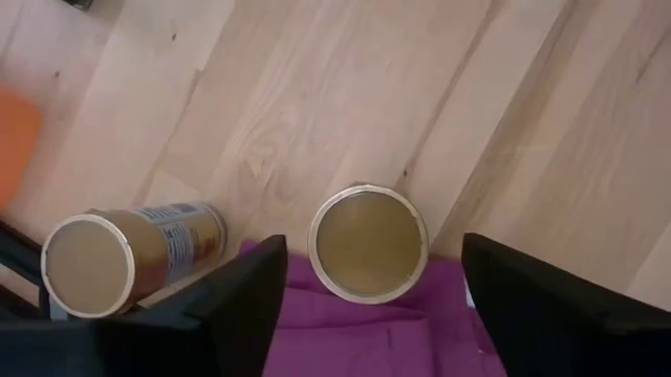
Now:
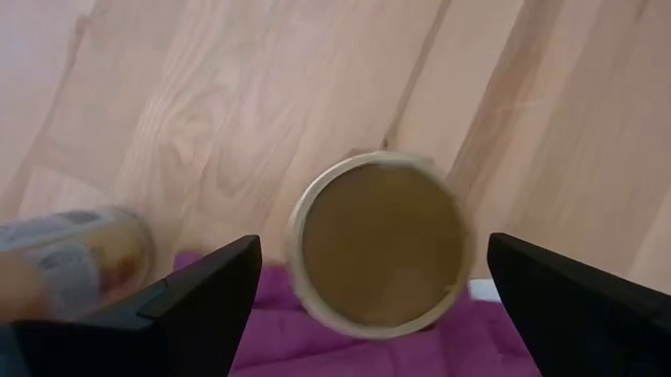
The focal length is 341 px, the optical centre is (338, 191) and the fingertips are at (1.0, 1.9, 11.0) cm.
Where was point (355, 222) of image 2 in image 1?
[351, 228]
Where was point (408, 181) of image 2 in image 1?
[387, 205]
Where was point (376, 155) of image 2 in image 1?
[369, 187]
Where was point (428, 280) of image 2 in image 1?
[395, 270]
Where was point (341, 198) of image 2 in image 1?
[343, 212]
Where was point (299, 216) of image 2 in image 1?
[315, 224]
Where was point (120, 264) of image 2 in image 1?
[206, 242]
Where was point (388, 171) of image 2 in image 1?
[375, 197]
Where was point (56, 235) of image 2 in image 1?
[173, 217]
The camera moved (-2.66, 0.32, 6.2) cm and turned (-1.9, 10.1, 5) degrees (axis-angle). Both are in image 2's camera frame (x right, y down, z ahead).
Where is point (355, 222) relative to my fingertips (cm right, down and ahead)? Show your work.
Match in image 1: (351, 228)
Lens distortion: small
Without the rotation = (351, 228) rotated by (1.9, -10.1, -5) degrees = (293, 218)
Disparity in x = 293 - 355 = -62 px
Pixels from centre = 293 - 338 = -45 px
Depth = (focal length * move right - pixels from centre * move ahead) / disparity = (341 * (-2.66) - (-45) * 6.2) / (-62) = (-907.06 - (-279)) / (-62) = -628.06 / (-62) = 10.1 cm
Right of the camera = (x - centre x) * depth / focal length = (355 - 338) * 10.1 / 341 = 0.5 cm
Down from the camera = (y - centre y) * depth / focal length = (222 - 191) * 10.1 / 341 = 0.9 cm
From the fingertips = (right, down, depth) - fingertips = (0.5, 0.9, 10.1) - (1.0, 1.9, 11.0) = (-0.5, -1.0, -0.9) cm
Would the fingertips close on that exact spot? maybe
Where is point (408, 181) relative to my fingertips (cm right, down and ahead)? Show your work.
Match in image 1: (387, 205)
Lens distortion: small
Without the rotation = (387, 205) rotated by (1.9, -10.1, -5) degrees = (327, 192)
Disparity in x = 327 - 408 = -81 px
Pixels from centre = 327 - 338 = -11 px
Depth = (focal length * move right - pixels from centre * move ahead) / disparity = (341 * (-2.66) - (-11) * 6.2) / (-81) = (-907.06 - (-68.2)) / (-81) = -838.86 / (-81) = 10.4 cm
Right of the camera = (x - centre x) * depth / focal length = (408 - 338) * 10.4 / 341 = 2.1 cm
Down from the camera = (y - centre y) * depth / focal length = (181 - 191) * 10.4 / 341 = -0.3 cm
From the fingertips = (right, down, depth) - fingertips = (2.1, -0.3, 10.4) - (1.0, 1.9, 11.0) = (1.1, -2.2, -0.6) cm
Would the fingertips close on that exact spot? no
